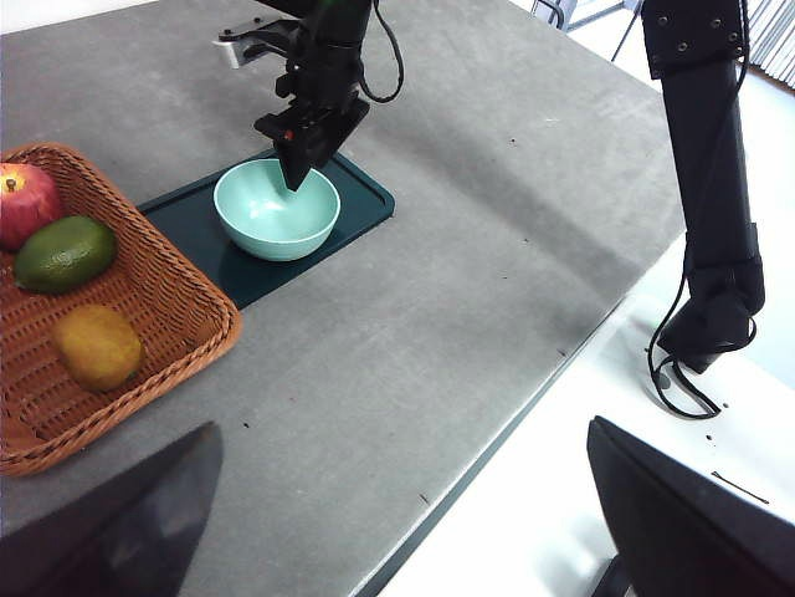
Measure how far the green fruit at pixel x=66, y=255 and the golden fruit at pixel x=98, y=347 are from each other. 9.9 cm
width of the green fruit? 5.6 cm
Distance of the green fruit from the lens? 47.2 cm
